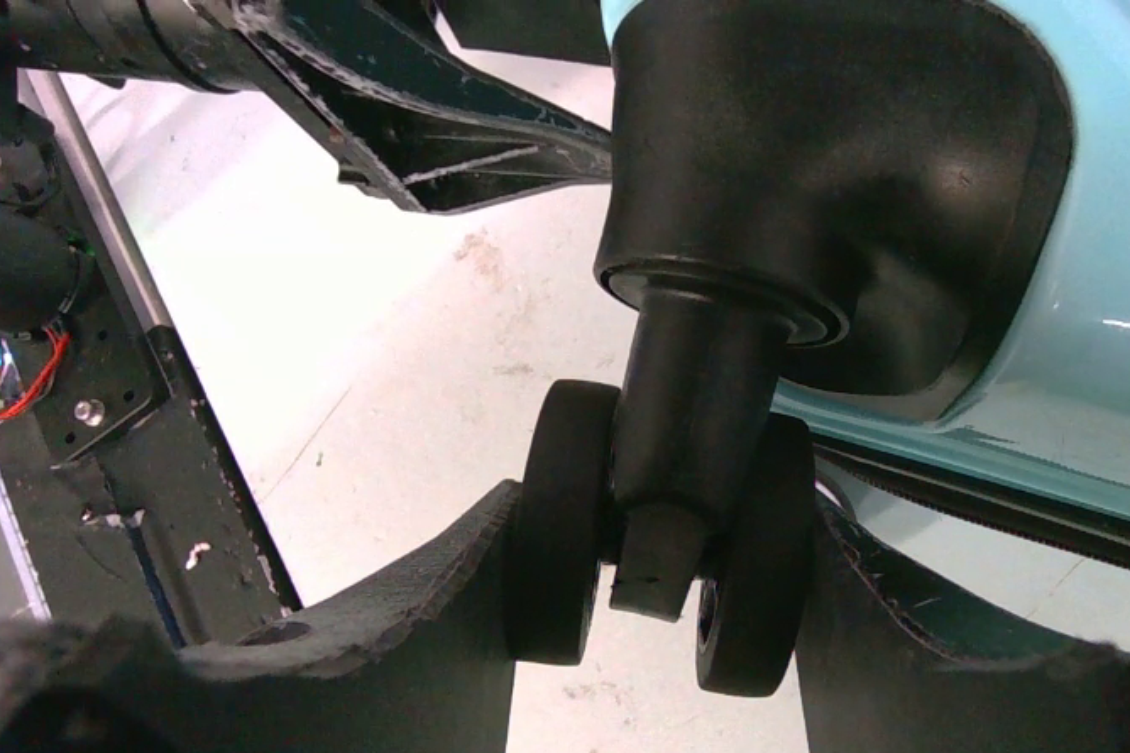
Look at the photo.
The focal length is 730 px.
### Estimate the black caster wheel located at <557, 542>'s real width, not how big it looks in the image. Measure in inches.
About 0.6 inches across.

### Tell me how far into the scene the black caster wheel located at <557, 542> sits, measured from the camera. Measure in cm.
The camera is 11.6 centimeters from the black caster wheel located at <557, 542>.

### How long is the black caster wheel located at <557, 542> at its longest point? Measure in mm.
Estimated 48 millimeters.

